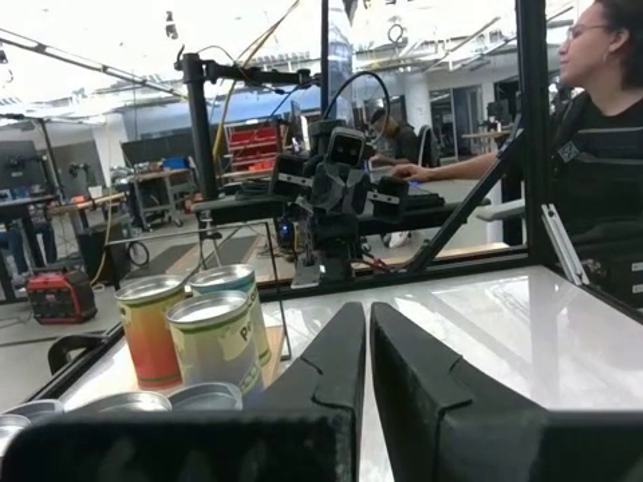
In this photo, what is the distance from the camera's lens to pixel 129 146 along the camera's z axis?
15.653ft

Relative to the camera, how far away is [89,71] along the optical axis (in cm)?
459.6

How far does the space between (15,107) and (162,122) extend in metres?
1.54

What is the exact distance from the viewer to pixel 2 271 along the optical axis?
12.395 ft

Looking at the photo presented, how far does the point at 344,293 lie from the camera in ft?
2.47

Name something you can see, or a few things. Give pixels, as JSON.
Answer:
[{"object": "person", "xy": [620, 81]}]

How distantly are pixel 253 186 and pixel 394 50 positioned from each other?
3498 millimetres

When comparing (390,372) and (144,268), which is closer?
(390,372)

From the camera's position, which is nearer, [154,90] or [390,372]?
[390,372]

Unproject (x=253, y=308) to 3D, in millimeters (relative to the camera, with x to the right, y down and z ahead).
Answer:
(-65, 66, 421)

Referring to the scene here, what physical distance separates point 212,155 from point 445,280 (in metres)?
0.75

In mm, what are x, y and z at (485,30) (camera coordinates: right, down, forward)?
(1559, -2003, 4089)

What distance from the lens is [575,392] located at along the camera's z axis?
40.0 centimetres

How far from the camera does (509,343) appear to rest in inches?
19.92

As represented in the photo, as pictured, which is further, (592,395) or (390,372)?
(592,395)

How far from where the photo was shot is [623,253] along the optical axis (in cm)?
74.5

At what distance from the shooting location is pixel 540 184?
2.380 ft

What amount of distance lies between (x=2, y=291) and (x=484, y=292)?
16.176 ft
